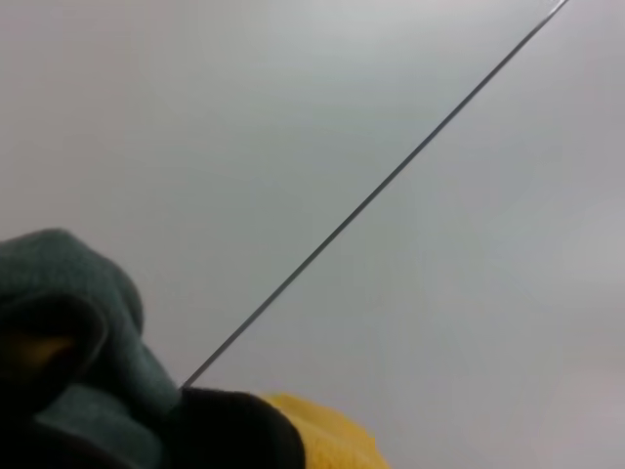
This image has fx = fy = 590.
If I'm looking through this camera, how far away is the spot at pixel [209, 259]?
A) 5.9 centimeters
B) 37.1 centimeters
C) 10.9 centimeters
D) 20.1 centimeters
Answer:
B
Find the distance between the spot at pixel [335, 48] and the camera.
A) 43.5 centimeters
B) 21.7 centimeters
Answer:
A
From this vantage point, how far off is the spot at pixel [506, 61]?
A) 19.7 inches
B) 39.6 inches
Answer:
A
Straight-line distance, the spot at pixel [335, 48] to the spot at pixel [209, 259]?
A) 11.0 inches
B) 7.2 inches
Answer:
B
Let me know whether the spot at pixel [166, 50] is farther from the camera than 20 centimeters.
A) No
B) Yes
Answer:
B
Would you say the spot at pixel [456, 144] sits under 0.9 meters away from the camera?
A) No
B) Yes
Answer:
B
